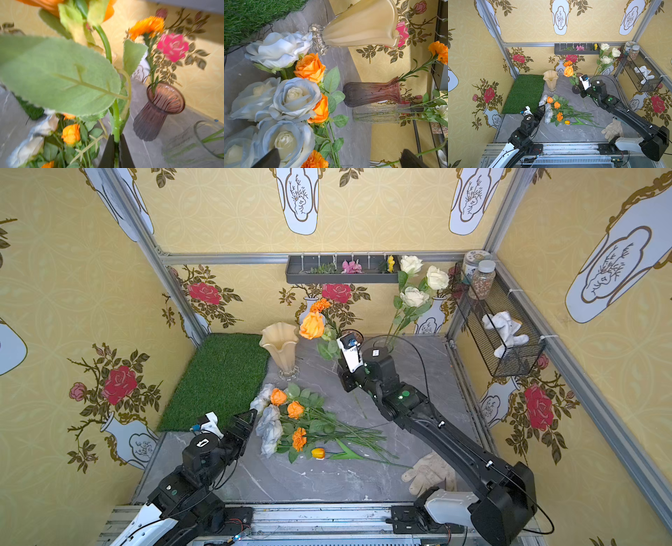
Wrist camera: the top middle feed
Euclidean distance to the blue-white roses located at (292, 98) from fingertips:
116 millimetres.
